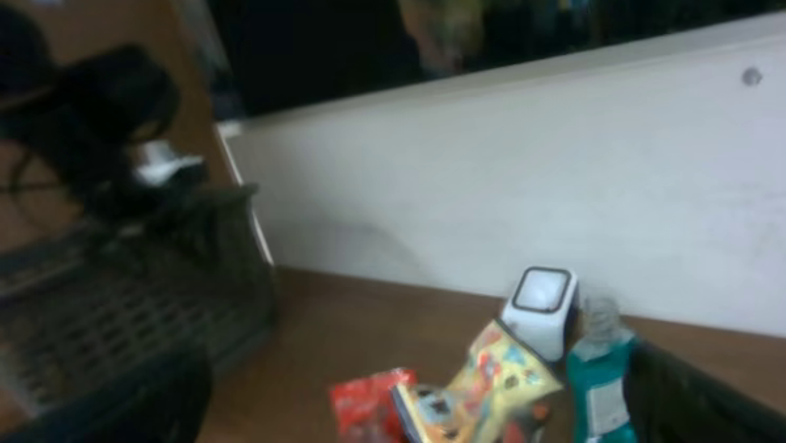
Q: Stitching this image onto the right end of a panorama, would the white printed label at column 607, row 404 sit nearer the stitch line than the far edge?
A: no
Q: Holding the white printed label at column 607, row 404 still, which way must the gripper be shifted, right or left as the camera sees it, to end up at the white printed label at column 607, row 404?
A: right
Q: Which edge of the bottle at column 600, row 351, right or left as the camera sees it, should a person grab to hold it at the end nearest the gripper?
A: left
